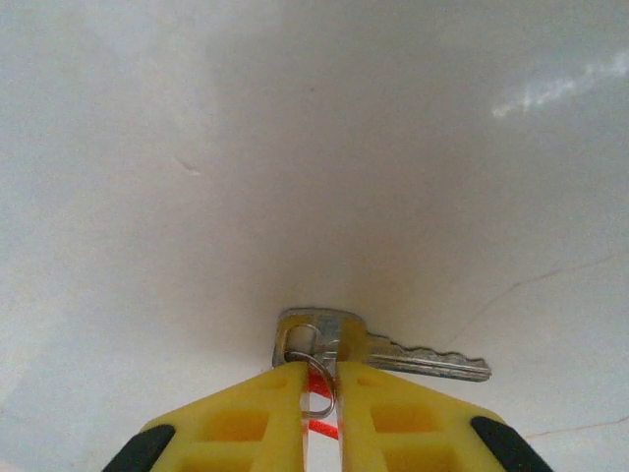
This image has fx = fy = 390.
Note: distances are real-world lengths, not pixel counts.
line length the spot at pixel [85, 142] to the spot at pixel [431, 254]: 2.4 inches.
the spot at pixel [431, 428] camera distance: 2.6 inches.
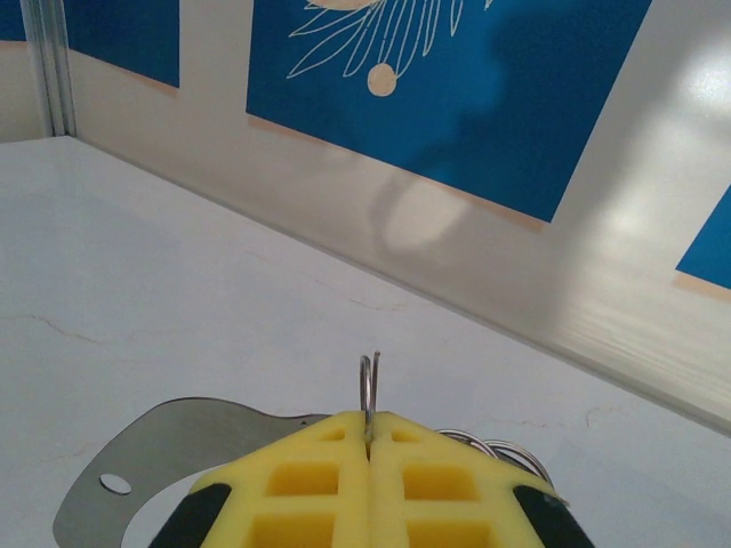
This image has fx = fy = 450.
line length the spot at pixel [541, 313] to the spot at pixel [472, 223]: 5.2 inches.
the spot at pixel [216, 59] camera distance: 23.5 inches.
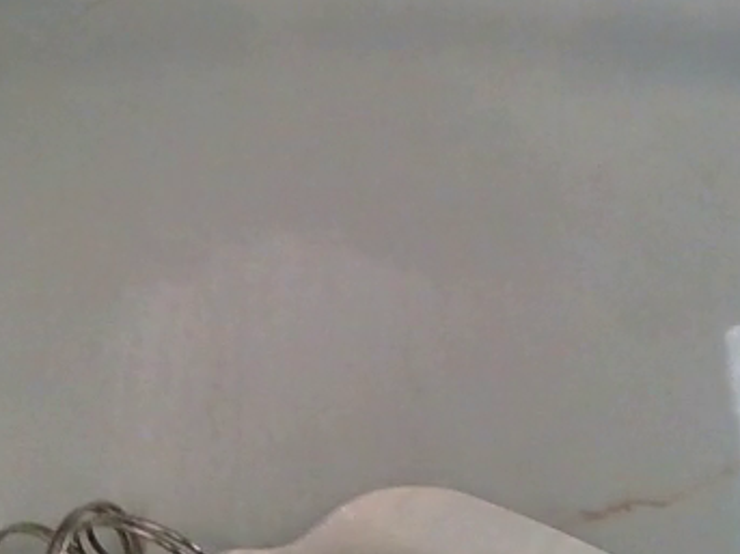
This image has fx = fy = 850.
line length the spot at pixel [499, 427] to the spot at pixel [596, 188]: 1.8 inches.
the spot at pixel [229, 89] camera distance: 6.4 inches.
